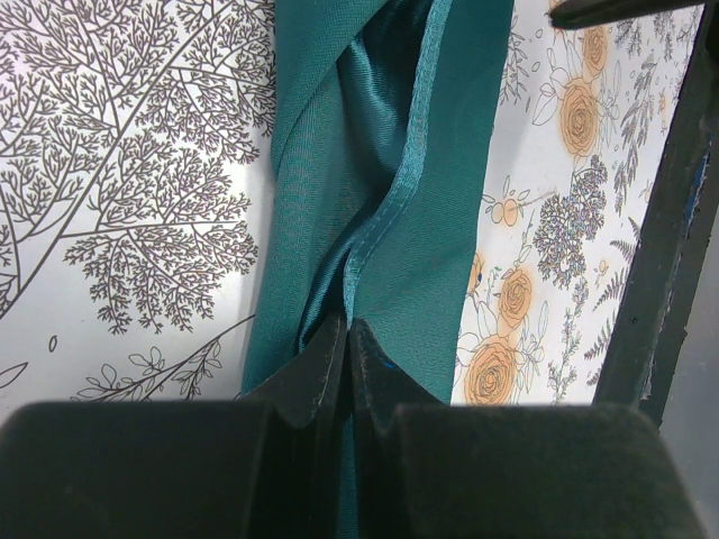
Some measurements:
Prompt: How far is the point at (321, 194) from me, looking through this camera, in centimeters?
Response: 13.1

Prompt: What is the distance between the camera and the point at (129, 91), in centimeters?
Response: 11.1

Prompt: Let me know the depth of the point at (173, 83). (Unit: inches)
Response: 4.6

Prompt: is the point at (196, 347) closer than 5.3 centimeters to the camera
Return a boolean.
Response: false

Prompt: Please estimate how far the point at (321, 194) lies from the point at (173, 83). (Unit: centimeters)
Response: 5.0

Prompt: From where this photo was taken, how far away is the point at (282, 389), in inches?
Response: 3.3

